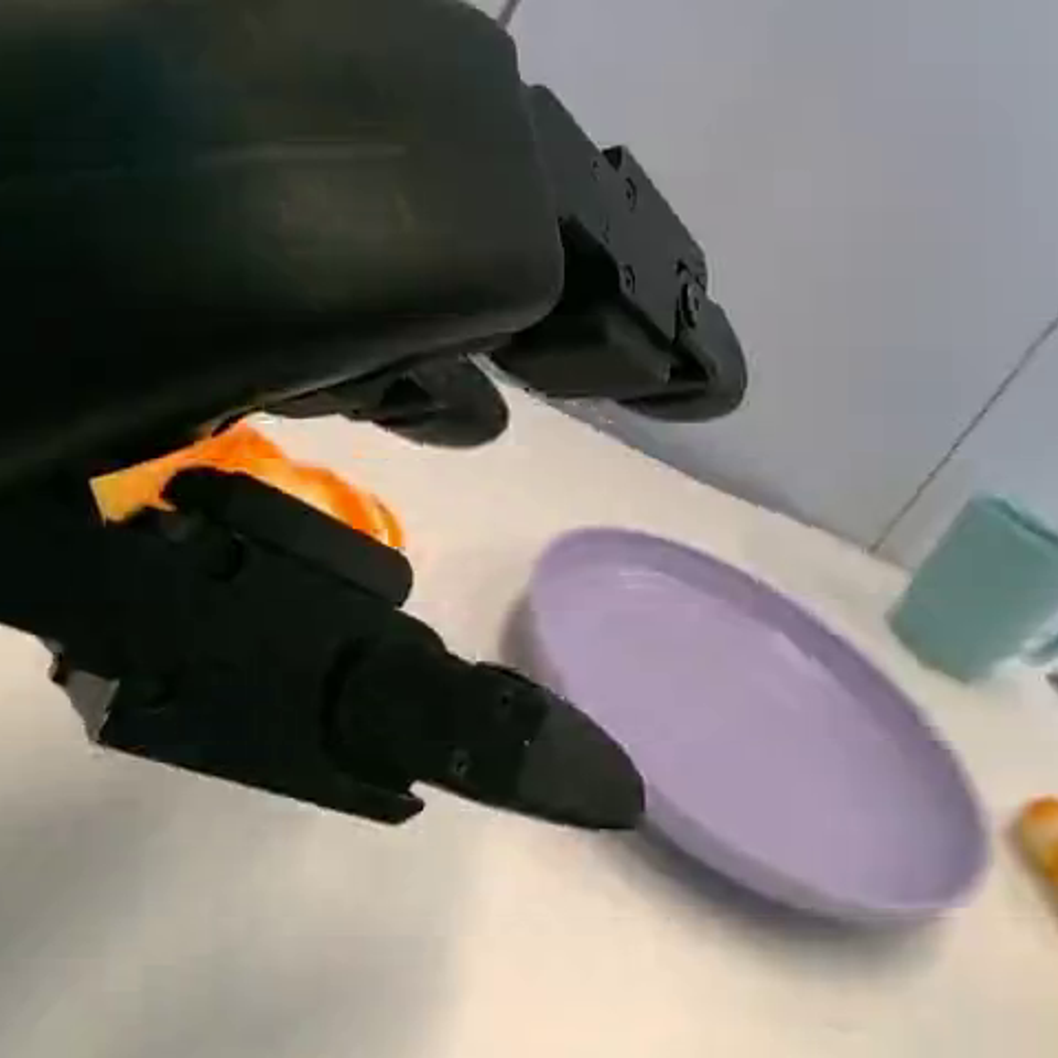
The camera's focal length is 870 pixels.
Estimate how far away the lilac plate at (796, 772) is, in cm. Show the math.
Real size ≈ 18.2 cm
Edge pixels: (539, 568), (959, 900)
Size in pixels = sqrt((959 - 539)^2 + (900 - 568)^2) = 535 px
Distance = focal length * real size / size in pixels = 870 * 18.2 / 535 = 29.6 cm
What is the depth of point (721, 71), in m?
0.46
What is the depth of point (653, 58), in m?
0.46
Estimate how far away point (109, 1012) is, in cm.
15.9
